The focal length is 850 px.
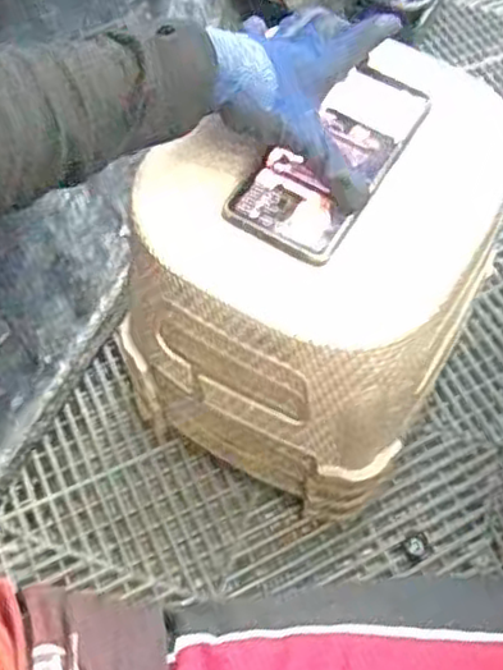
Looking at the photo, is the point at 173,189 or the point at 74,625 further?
the point at 173,189

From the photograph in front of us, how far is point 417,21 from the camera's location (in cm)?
91.8

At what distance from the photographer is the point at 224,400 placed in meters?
0.645

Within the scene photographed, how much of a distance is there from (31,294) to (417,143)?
0.337 metres

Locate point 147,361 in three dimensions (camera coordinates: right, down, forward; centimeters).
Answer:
(-8.0, 1.9, 68.3)

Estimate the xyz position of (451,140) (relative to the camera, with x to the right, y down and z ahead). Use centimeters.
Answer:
(14.0, -13.6, 57.9)

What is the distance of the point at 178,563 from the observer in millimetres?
747

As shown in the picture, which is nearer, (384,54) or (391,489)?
(384,54)

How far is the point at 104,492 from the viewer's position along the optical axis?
0.765m

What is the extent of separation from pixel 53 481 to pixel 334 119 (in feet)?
1.318

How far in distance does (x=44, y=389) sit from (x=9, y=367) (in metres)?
0.047

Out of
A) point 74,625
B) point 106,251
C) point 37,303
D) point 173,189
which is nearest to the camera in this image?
point 74,625

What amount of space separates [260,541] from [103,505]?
0.137 metres

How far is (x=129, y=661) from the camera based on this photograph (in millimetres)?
433

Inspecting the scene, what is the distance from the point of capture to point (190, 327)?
0.592 metres

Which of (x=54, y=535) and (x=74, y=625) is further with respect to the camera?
(x=54, y=535)

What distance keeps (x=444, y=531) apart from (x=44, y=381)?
36.5 cm

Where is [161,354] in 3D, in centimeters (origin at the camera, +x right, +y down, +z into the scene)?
(-6.7, 1.4, 65.8)

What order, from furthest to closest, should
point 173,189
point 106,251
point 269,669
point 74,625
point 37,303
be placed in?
point 106,251
point 37,303
point 173,189
point 74,625
point 269,669

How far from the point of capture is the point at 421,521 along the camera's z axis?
0.753 m

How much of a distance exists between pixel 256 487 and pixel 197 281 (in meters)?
0.269

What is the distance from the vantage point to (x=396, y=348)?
532 mm

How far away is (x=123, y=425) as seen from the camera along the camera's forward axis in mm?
794
